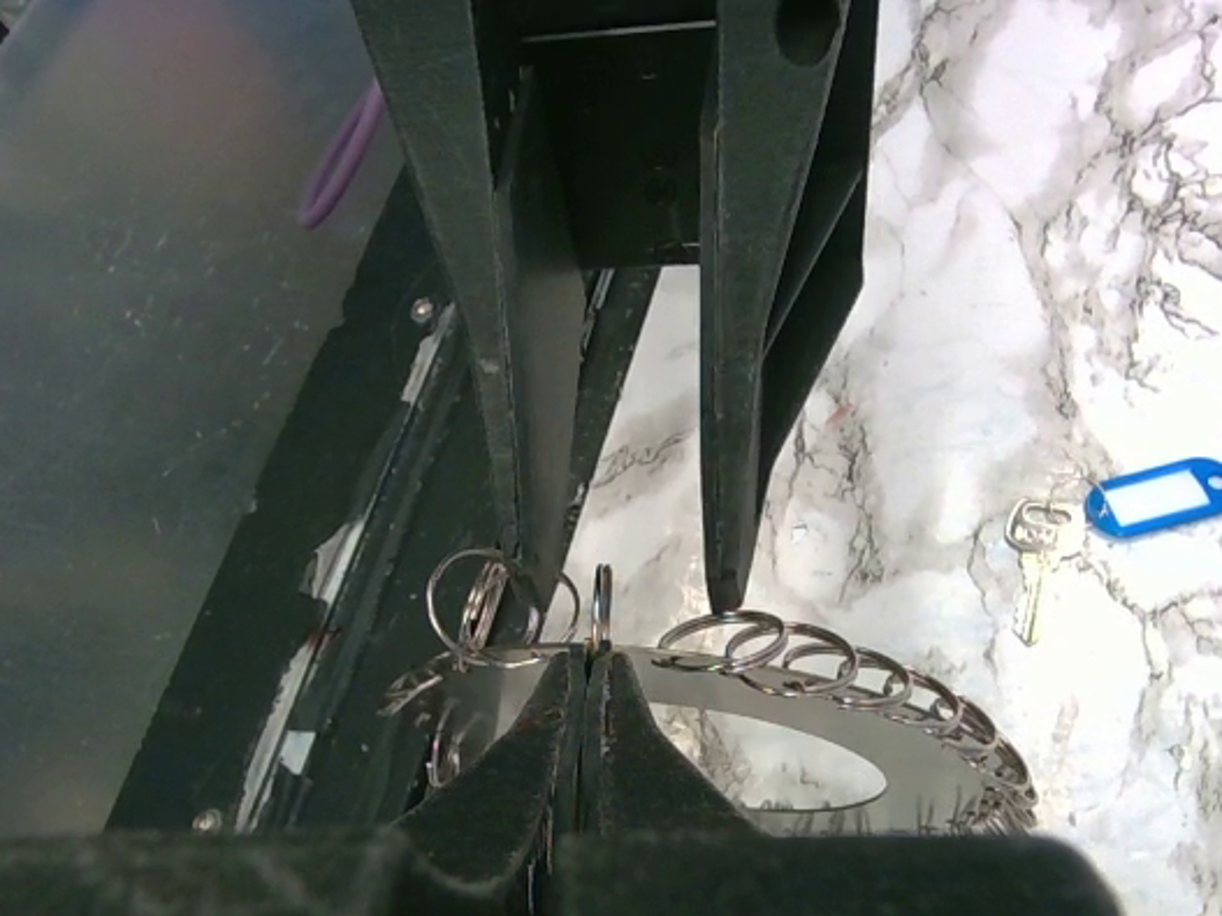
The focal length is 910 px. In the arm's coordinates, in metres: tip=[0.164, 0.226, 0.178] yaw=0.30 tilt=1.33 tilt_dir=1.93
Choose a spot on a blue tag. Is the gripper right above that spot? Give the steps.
Blue tag: at (1193, 490)
Going straight down, the gripper lands at: (725, 835)
Error right in the image: about 0.165 m
Error up in the image: about 0.103 m
Image right, in the arm's axes = (cos(yaw), sin(yaw)) = (cos(0.30), sin(0.30)) = (0.955, 0.296)
Image up, in the arm's axes = (-sin(yaw), cos(yaw)) = (-0.296, 0.955)
Move = error right * image right + error up * image up = 0.165 * (0.955, 0.296) + 0.103 * (-0.296, 0.955) = (0.127, 0.147) m
New position = tip + move = (0.164, 0.226) + (0.127, 0.147) = (0.291, 0.373) m
Length of the move = sqrt(0.127^2 + 0.147^2) = 0.194 m
Lined up (within 0.02 m)? 0.194 >= 0.02, so no
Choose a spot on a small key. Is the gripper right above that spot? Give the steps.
Small key: at (1049, 532)
Going straight down, the gripper lands at: (725, 835)
Error right in the image: about 0.117 m
Error up in the image: about 0.095 m
Image right, in the arm's axes = (cos(yaw), sin(yaw)) = (cos(0.30), sin(0.30)) = (0.955, 0.296)
Image up, in the arm's axes = (-sin(yaw), cos(yaw)) = (-0.296, 0.955)
Move = error right * image right + error up * image up = 0.117 * (0.955, 0.296) + 0.095 * (-0.296, 0.955) = (0.084, 0.125) m
New position = tip + move = (0.164, 0.226) + (0.084, 0.125) = (0.248, 0.351) m
Length of the move = sqrt(0.084^2 + 0.125^2) = 0.151 m
Lined up (within 0.02 m)? 0.151 >= 0.02, so no
